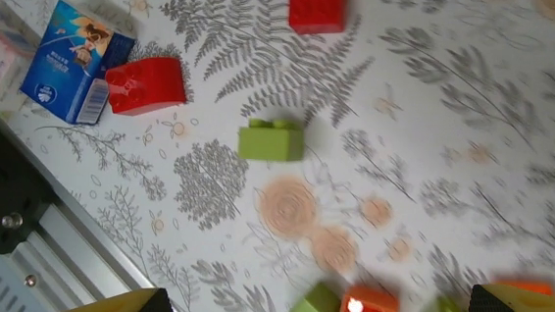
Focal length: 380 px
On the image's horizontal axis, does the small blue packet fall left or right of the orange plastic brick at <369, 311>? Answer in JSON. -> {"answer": "left"}
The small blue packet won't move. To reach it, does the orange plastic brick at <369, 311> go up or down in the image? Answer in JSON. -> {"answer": "up"}
